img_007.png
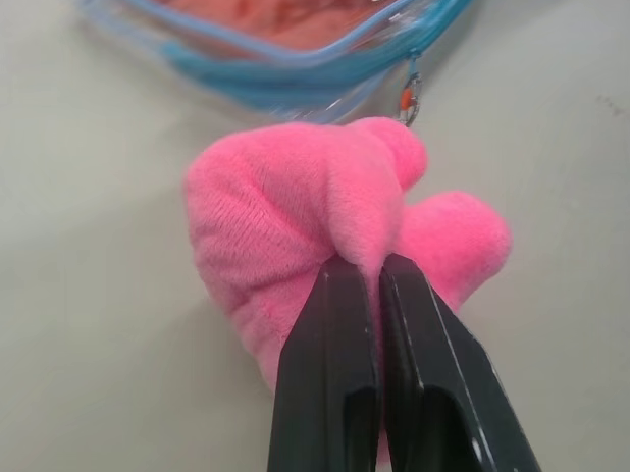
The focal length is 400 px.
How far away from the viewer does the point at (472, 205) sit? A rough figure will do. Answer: 11 cm.
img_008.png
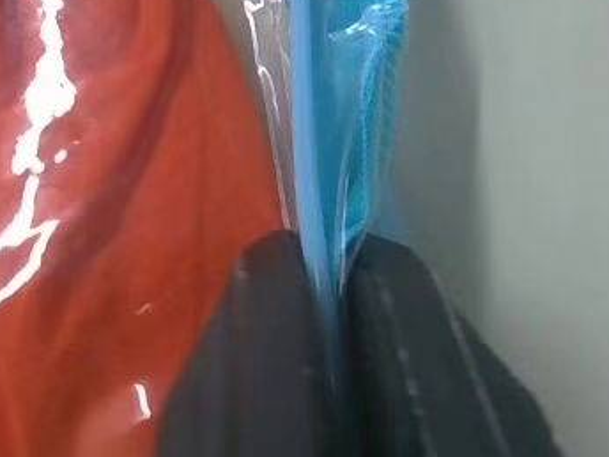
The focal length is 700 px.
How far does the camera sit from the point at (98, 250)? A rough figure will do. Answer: 10 cm.
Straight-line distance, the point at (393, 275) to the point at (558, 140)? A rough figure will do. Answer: 5 cm.
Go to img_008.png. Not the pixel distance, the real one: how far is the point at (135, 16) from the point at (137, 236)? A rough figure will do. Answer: 4 cm.
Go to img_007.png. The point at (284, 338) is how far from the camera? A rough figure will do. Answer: 9 cm.
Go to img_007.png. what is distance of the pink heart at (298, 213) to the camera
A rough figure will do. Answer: 9 cm.
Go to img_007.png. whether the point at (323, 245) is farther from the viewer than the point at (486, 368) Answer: Yes.
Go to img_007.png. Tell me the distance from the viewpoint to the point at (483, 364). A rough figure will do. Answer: 6 cm.
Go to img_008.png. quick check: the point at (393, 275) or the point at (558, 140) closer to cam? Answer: The point at (393, 275).
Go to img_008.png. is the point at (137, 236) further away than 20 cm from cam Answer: No.
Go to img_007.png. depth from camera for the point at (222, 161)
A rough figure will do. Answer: 10 cm.
